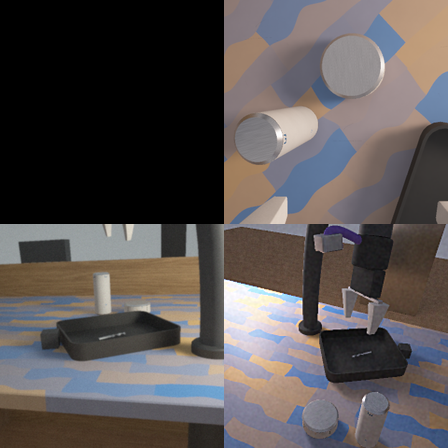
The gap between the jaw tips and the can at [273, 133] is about 14 cm.
